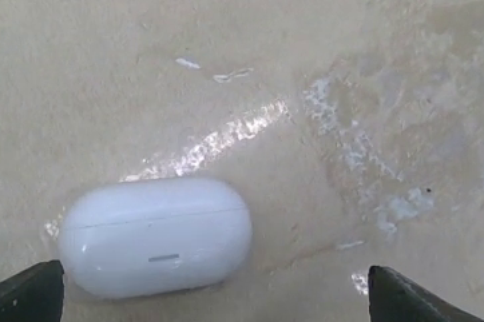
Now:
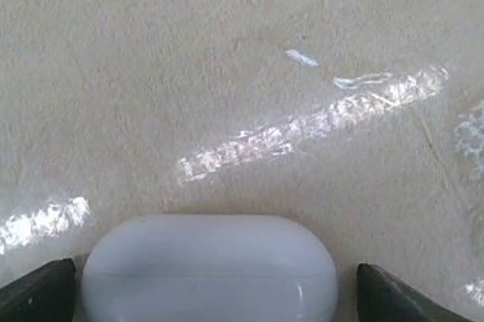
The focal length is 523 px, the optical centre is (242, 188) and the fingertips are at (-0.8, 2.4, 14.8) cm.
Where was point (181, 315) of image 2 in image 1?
[141, 250]
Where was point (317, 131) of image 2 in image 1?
[208, 115]
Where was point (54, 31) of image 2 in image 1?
out of view
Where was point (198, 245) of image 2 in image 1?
[145, 198]
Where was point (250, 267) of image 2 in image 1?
[185, 210]
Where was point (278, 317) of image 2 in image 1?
[213, 241]
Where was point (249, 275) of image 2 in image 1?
[185, 216]
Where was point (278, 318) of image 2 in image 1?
[213, 242]
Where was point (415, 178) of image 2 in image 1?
[282, 139]
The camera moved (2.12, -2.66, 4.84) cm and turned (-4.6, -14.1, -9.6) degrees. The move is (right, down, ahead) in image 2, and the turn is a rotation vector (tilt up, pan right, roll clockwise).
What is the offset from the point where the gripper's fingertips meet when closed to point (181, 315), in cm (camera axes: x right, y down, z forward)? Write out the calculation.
Same point in image 1: (141, 250)
Lens distortion: small
Corrected for the turn = (141, 250) rotated by (4.6, 14.1, 9.6) degrees = (265, 200)
Disparity in y = 200 - 315 = -115 px
Pixels from centre = 200 - 188 = 12 px
Depth = (focal length · move down - pixels from centre · move ahead) / disparity = (523 · (-2.66) - 12 · 4.84) / (-115) = (-1391.18 - 58.08) / (-115) = -1449.26 / (-115) = 12.6 cm
Right of the camera = (x - centre x) · depth / focal length = (181 - 242) · 12.6 / 523 = -1.5 cm
Down from the camera = (y - centre y) · depth / focal length = (315 - 188) · 12.6 / 523 = 3.1 cm
Offset = (right, down, depth) - fingertips = (-1.5, 3.1, 12.6) - (-0.8, 2.4, 14.8) = (-0.7, 0.7, -2.2) cm
Is that point where the fingertips would close? maybe
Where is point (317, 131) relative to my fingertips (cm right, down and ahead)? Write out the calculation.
Same point in image 1: (208, 115)
Lens distortion: small
Corrected for the turn = (208, 115) rotated by (4.6, 14.1, 9.6) degrees = (355, 76)
Disparity in y = 76 - 131 = -55 px
Pixels from centre = 76 - 188 = -112 px
Depth = (focal length · move down - pixels from centre · move ahead) / disparity = (523 · (-2.66) - (-112) · 4.84) / (-55) = (-1391.18 - (-542.08)) / (-55) = -849.1 / (-55) = 15.4 cm
Right of the camera = (x - centre x) · depth / focal length = (317 - 242) · 15.4 / 523 = 2.2 cm
Down from the camera = (y - centre y) · depth / focal length = (131 - 188) · 15.4 / 523 = -1.7 cm
Offset = (right, down, depth) - fingertips = (2.2, -1.7, 15.4) - (-0.8, 2.4, 14.8) = (3.0, -4.1, 0.6) cm
Is that point where the fingertips would close? no
